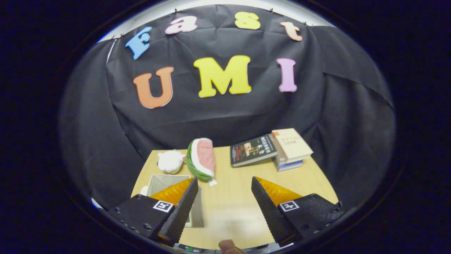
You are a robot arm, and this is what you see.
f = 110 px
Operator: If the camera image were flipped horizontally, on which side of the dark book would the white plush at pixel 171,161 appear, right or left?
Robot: right
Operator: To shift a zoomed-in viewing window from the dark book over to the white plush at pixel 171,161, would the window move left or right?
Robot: left
